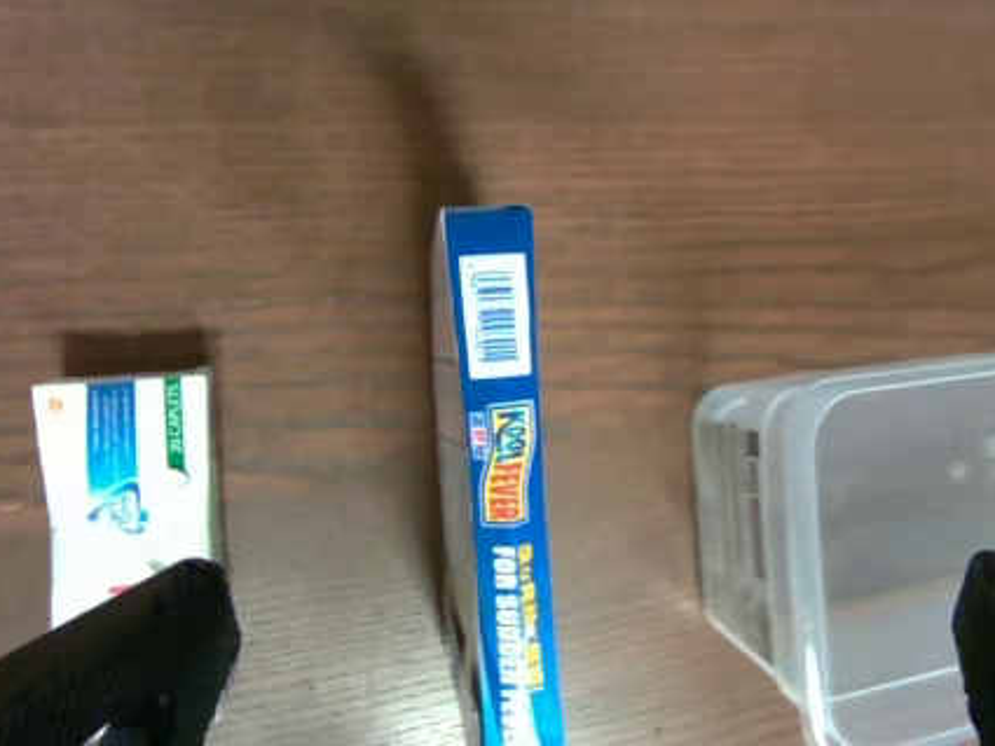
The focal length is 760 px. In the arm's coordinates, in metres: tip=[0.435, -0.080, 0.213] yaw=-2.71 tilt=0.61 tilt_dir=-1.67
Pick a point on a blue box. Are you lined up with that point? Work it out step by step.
Blue box: at (490, 452)
Where the gripper would land if lowered vertically: (389, 438)
Error right in the picture ≈ 0.017 m
Error up in the picture ≈ 0.005 m
Picture right, in the arm's axes = (cos(yaw), sin(yaw)) = (cos(-2.71), sin(-2.71)) = (-0.908, -0.418)
Picture up, in the arm's axes = (-sin(yaw), cos(yaw)) = (0.418, -0.908)
Move = error right × picture right + error up × picture up = 0.017 × (-0.908, -0.418) + 0.005 × (0.418, -0.908) = (-0.013, -0.012) m
New position = tip + move = (0.435, -0.080) + (-0.013, -0.012) = (0.422, -0.092) m
Distance to move = √((-0.013)² + (-0.012)²) = 0.018 m
Lined up (within 0.02 m)? 0.018 < 0.02, so yes
